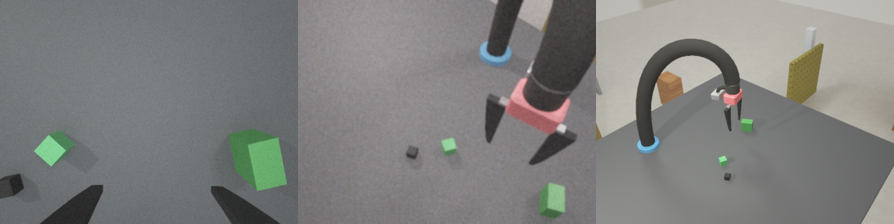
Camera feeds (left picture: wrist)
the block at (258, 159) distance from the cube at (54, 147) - 0.22 meters
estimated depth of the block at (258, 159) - 0.19 meters
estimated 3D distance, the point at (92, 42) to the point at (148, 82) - 0.08 meters
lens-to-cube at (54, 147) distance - 0.21 meters
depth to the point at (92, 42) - 0.22 meters
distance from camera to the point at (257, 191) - 0.24 meters
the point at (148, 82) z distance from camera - 0.23 meters
